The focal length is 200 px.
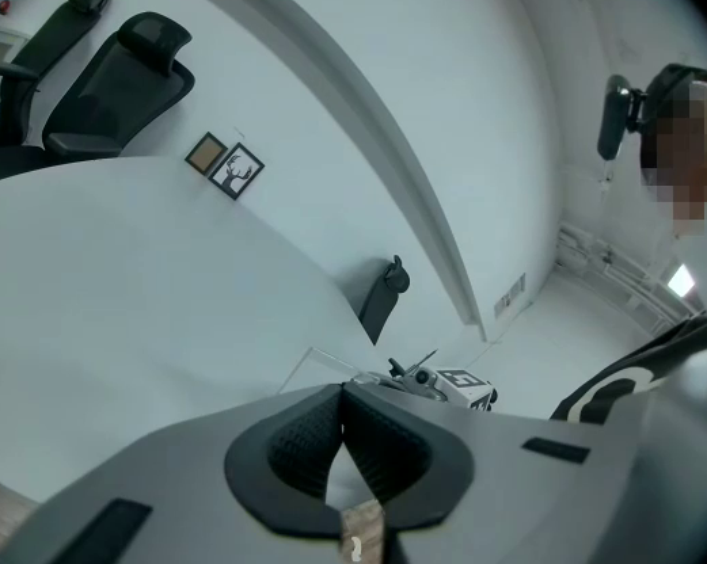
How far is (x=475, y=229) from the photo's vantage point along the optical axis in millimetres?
1233

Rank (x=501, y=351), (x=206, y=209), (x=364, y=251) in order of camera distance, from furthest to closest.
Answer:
(x=501, y=351) → (x=364, y=251) → (x=206, y=209)

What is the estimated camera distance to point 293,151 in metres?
0.774

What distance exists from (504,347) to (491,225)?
6.280 ft

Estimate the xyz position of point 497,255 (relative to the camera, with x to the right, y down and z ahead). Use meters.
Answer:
(1.177, -0.224, 1.496)

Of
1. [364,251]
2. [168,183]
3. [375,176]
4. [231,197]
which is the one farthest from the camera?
[364,251]

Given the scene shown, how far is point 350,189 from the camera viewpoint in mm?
956

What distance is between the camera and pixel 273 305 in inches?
17.17

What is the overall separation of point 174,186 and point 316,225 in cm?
64.1

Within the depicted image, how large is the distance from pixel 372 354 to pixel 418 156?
0.870 metres

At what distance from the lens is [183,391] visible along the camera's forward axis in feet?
0.498

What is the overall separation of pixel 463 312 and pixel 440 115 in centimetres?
177.1

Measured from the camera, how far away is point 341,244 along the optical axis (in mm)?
1085

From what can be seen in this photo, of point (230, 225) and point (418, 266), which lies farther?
point (418, 266)

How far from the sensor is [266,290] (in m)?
0.462

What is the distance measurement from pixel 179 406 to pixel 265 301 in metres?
0.296

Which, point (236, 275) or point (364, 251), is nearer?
point (236, 275)

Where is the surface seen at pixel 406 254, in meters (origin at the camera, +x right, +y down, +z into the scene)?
(0.339, -0.179, 1.292)

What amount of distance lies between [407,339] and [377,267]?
2.800 ft

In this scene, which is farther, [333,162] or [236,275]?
[333,162]

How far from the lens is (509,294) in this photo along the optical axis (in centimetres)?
199.8

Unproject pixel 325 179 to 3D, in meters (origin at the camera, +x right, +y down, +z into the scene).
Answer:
(-0.127, -0.475, 0.888)

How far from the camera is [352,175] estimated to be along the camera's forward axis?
925mm
